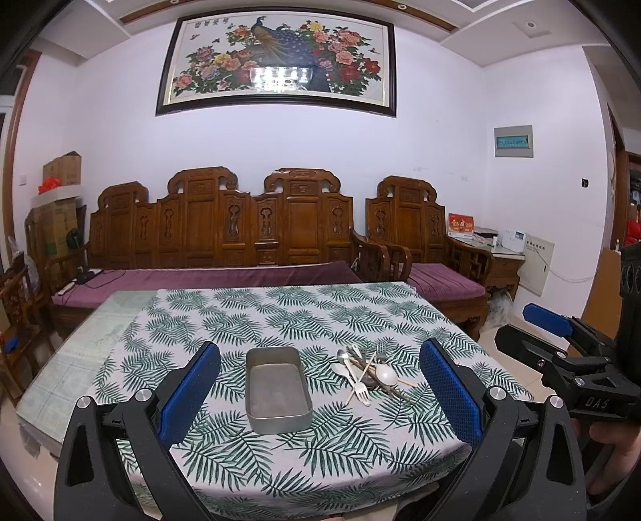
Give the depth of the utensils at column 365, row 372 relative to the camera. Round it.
Maybe 2 feet.

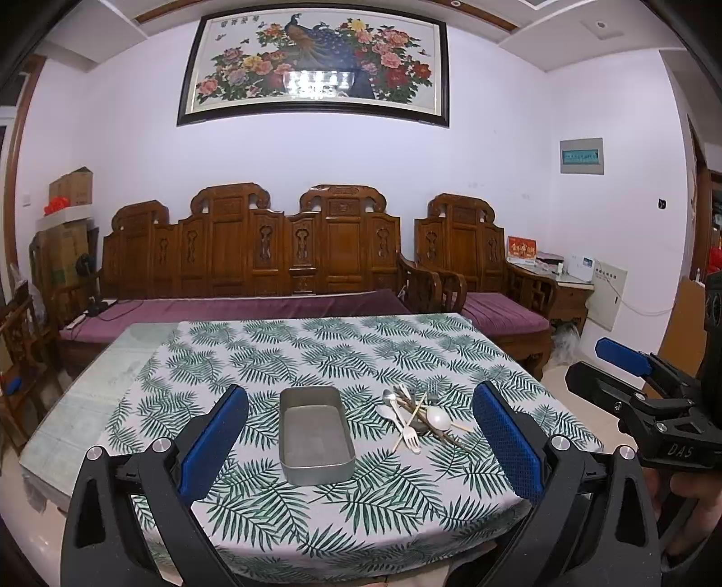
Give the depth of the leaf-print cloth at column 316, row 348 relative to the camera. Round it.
Maybe 3 feet.

